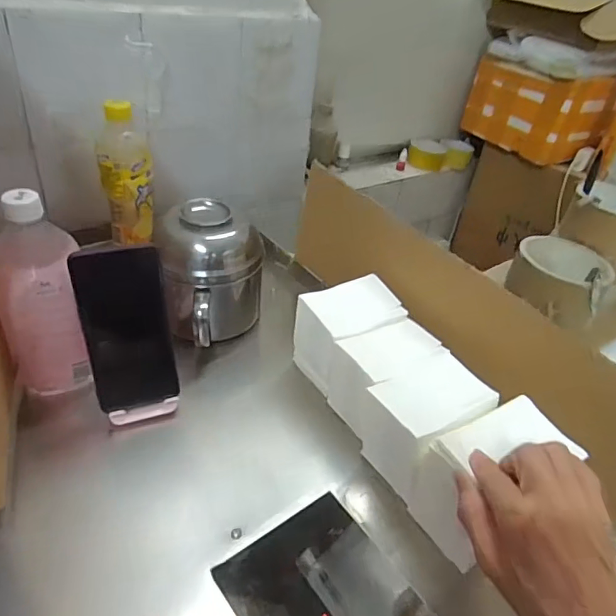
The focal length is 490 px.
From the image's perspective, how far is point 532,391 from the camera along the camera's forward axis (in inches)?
17.59

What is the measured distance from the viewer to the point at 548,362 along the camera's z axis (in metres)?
0.43

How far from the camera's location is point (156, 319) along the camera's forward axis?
482 millimetres

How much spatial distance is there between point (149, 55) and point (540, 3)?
2.635 feet

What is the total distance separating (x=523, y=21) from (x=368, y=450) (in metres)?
1.00

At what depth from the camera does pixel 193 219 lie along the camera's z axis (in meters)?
0.55

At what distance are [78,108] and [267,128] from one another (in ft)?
0.97

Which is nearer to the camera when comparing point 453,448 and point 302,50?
point 453,448

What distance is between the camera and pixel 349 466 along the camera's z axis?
0.48 metres

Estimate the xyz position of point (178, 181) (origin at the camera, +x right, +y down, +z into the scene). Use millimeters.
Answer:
(-199, -194, 756)

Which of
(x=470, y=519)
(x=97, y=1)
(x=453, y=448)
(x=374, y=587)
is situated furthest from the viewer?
(x=97, y=1)

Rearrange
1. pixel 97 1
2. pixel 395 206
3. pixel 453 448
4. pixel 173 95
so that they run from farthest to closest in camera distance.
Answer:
pixel 395 206 > pixel 173 95 > pixel 97 1 > pixel 453 448

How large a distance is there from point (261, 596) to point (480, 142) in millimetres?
1106

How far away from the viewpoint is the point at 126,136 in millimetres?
596

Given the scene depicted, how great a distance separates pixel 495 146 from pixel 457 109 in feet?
0.45

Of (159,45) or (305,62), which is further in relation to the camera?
(305,62)

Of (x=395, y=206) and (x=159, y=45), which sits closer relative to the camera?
(x=159, y=45)

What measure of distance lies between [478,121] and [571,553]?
1.10 meters

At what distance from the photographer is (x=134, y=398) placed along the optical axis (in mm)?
480

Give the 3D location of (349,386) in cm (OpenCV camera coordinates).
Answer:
(4.0, 7.6, 47.6)

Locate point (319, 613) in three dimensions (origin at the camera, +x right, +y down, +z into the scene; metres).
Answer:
(0.011, 0.310, 0.499)

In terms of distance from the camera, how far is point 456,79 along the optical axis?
1.18 meters

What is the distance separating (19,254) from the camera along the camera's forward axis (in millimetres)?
428
